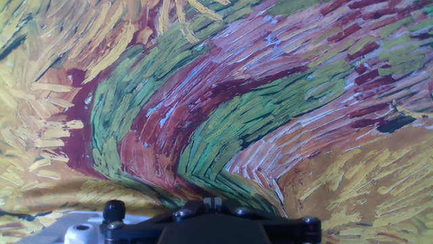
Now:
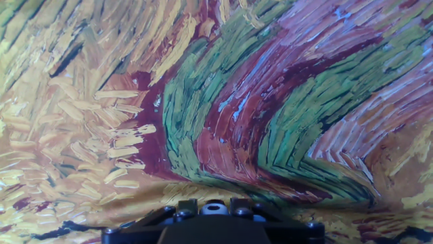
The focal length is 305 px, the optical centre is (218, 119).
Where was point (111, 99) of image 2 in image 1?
[45, 92]
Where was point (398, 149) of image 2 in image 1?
[310, 175]
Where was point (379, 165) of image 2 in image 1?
[291, 188]
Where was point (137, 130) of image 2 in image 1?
[65, 124]
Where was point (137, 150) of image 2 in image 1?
[63, 143]
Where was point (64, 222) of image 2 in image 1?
out of view
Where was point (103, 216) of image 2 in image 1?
[20, 202]
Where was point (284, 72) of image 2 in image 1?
[213, 87]
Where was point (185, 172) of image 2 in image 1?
[106, 171]
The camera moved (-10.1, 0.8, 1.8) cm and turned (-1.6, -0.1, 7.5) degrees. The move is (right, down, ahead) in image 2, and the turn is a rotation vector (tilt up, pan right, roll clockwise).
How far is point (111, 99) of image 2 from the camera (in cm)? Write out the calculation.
In image 1: (45, 92)
Lens distortion: small
Without the rotation = (45, 92) rotated by (1.6, 0.1, -7.5) degrees = (43, 106)
Shift in x = 43 - 111 = -68 px
Pixels from centre = 43 - 218 = -175 px
Depth = (focal length × move right - pixels from centre × move ahead) / shift = (305 × (-10.1) - (-175) × 1.8) / (-68) = (-3080.5 - (-315)) / (-68) = -2765.5 / (-68) = 40.7 cm
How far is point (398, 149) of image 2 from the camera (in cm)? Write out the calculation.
In image 1: (310, 175)
Lens distortion: small
Without the rotation = (310, 175) rotated by (1.6, 0.1, -7.5) degrees = (316, 154)
Shift in x = 316 - 398 = -82 px
Pixels from centre = 316 - 218 = 98 px
Depth = (focal length × move right - pixels from centre × move ahead) / shift = (305 × (-10.1) - 98 × 1.8) / (-82) = (-3080.5 - 176.4) / (-82) = -3256.9 / (-82) = 39.7 cm
